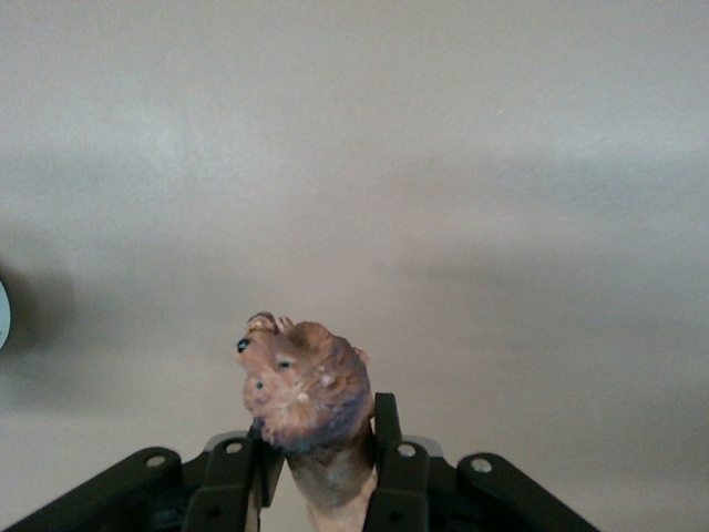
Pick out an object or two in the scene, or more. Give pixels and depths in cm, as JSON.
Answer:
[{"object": "lion statue", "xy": [305, 394], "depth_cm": 10.8}]

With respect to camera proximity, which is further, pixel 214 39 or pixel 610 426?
pixel 610 426

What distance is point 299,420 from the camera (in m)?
0.107

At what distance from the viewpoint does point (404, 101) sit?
0.292 meters

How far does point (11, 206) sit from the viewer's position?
32.0 cm

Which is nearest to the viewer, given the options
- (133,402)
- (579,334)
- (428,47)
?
(428,47)

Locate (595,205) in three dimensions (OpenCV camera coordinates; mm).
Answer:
(169, -46, 303)

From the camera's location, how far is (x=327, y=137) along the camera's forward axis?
0.299 m

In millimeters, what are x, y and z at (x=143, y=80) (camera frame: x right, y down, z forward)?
(-149, -132, 295)

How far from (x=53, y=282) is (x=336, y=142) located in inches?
9.67

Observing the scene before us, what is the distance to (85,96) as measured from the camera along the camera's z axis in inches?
11.77

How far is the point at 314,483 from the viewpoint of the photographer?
0.418 ft

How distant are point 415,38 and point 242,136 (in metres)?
0.135

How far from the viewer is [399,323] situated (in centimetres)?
32.9

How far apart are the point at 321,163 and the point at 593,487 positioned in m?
0.345

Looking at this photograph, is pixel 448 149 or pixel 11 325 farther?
pixel 11 325

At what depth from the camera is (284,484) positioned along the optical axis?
367mm

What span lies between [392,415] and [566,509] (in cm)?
5.9
